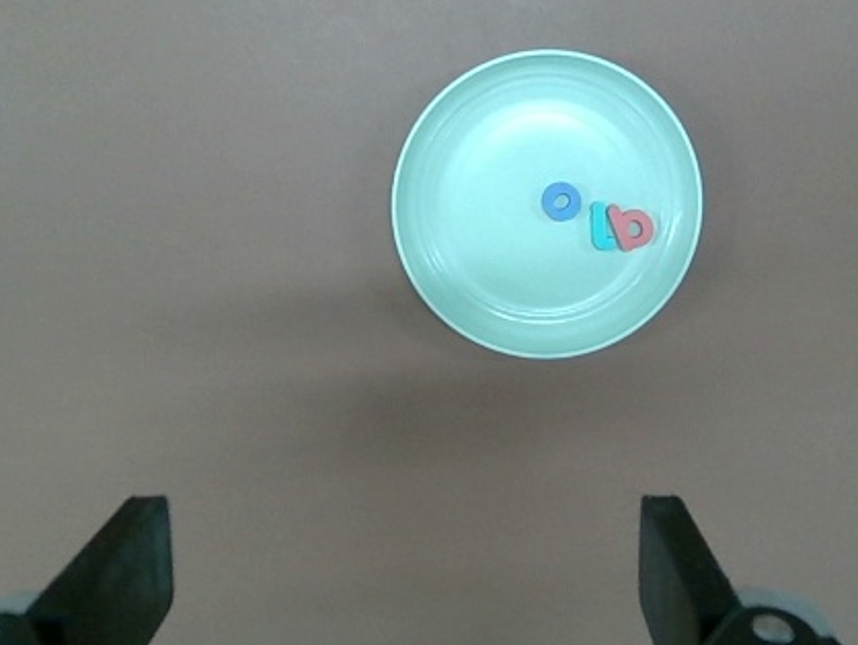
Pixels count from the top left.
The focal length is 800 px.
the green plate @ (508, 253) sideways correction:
Right 0.04 m.
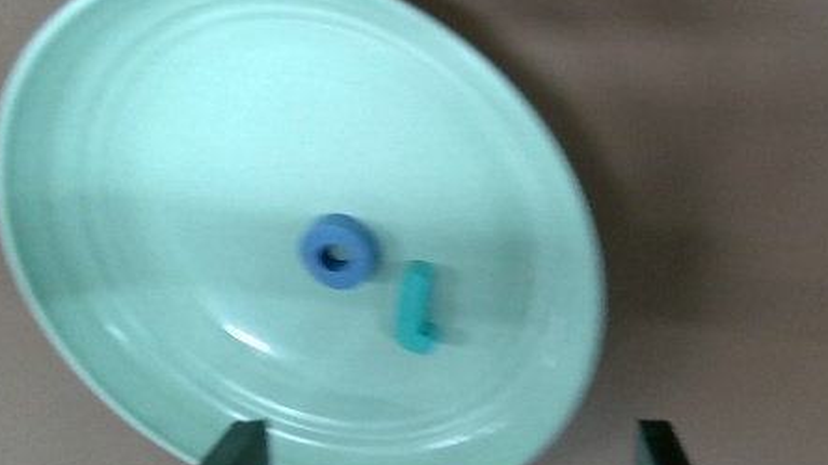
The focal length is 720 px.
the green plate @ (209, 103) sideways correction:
Left 0.08 m.
